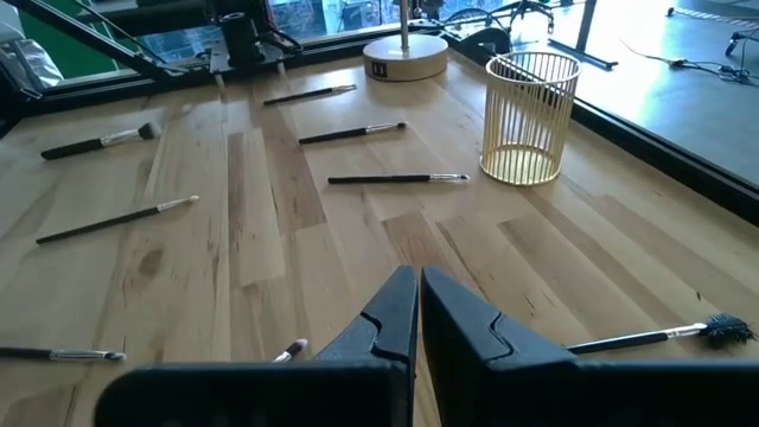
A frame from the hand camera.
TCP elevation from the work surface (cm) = 13.6
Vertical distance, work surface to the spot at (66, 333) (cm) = 0.0
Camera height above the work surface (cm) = 22.0
